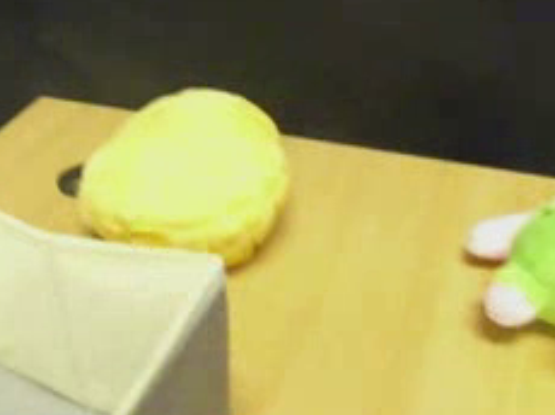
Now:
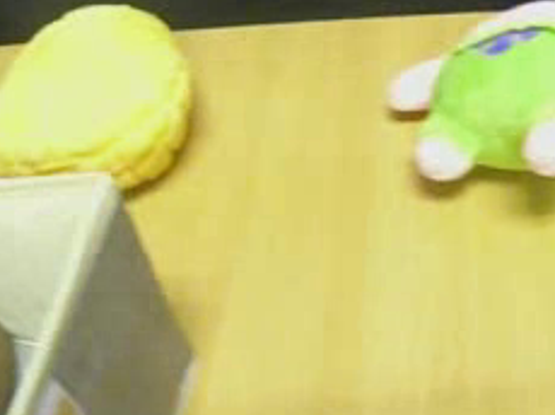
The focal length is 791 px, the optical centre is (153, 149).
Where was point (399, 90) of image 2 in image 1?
[480, 236]
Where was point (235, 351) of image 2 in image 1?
out of view
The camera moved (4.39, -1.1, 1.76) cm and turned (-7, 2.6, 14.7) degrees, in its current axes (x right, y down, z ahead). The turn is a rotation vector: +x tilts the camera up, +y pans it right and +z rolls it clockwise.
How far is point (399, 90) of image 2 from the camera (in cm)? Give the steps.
Same point in image 1: (480, 236)
Lens distortion: too large to triangulate
Depth by eye: about 57.4 cm
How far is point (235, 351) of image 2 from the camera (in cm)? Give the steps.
Same point in image 1: out of view, so can't triangulate
Depth by eye: about 45.9 cm
